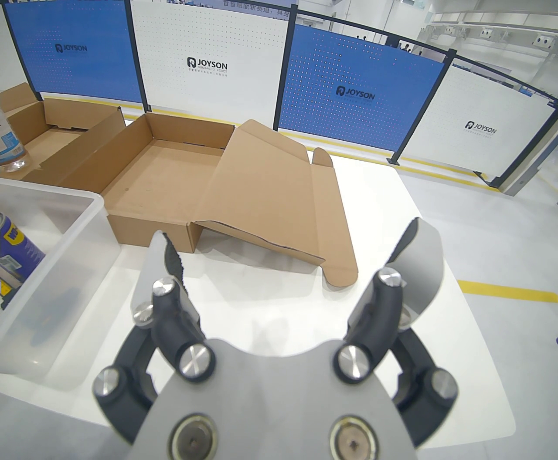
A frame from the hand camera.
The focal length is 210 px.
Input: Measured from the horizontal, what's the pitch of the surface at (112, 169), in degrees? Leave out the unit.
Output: 85
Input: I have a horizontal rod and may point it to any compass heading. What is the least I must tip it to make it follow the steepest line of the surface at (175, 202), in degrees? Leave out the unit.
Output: 0
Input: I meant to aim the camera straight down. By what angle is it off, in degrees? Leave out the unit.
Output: 41
